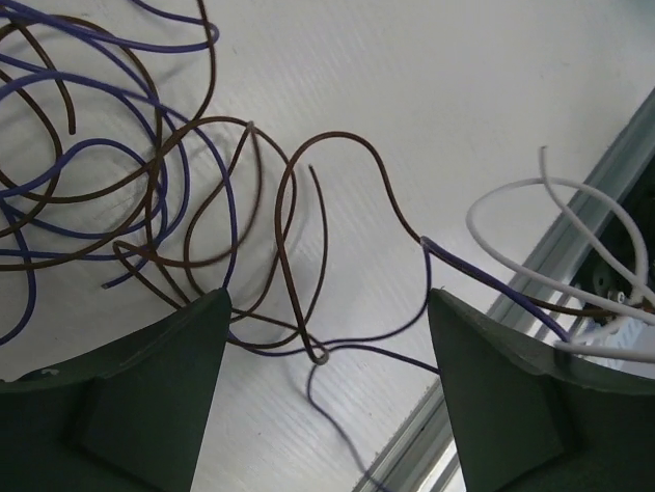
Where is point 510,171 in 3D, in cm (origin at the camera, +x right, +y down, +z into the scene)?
(11.2, -4.6, 25.1)

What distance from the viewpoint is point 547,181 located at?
10.64 inches

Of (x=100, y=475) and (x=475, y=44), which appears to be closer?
(x=100, y=475)

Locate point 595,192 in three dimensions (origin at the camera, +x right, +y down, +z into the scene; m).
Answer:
(0.204, -0.041, 0.309)

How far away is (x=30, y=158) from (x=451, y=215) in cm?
18.9

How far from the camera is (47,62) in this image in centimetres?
12.4

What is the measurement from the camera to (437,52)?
0.692ft

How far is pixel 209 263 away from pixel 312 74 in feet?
0.30

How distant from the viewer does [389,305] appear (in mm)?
206

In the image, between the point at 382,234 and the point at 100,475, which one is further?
the point at 382,234

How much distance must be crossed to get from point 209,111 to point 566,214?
0.837ft

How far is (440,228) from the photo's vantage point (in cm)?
22.2

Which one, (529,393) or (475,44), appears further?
(475,44)

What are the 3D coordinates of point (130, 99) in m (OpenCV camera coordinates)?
(-0.068, -0.050, 0.137)

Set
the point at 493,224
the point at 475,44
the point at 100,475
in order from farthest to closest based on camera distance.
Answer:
the point at 493,224 > the point at 475,44 > the point at 100,475

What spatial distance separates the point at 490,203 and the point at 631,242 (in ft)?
0.59

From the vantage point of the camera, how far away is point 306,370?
7.16 inches

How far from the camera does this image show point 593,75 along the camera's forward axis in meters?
0.30

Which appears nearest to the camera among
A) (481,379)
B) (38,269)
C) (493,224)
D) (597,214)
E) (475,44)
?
(481,379)

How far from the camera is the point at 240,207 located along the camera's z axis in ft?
0.53

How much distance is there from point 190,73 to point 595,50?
30.0cm

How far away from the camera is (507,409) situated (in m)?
0.08

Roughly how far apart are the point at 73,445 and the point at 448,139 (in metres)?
0.21
